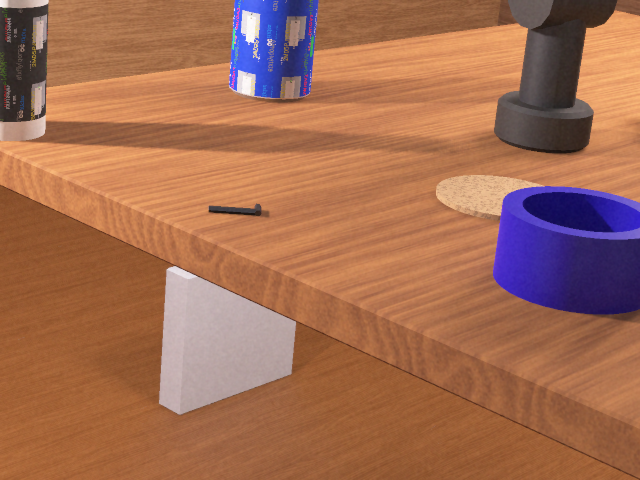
**Could you estimate how much farther the surface at (502, 129) is from the camera than the hex key at (236, 210)? No need to be exact. Answer in a sentence.**
From the camera, the surface at (502, 129) is more distant than the hex key at (236, 210) by 0.2m.

**Which is further off, the surface at (563, 361) or the surface at (246, 7)? Answer in a sentence.**
Of the surface at (563, 361) and the surface at (246, 7), the more remote from the camera is the surface at (246, 7).

**From where the camera stands, is the surface at (589, 119) or the surface at (150, 349) closer? Answer in a sentence.**
When the surface at (589, 119) and the surface at (150, 349) are compared by distance to the camera, the closer is the surface at (589, 119).

**Any idea how far the hex key at (236, 210) is from the surface at (246, 7)? No need to be exact. Answer in a sentence.**
The Euclidean distance from the hex key at (236, 210) to the surface at (246, 7) measures 0.3m.

**distance from camera to the surface at (290, 107)? No need to be exact. Answer in a sentence.**
From the lens, the surface at (290, 107) is about 1.3m away.

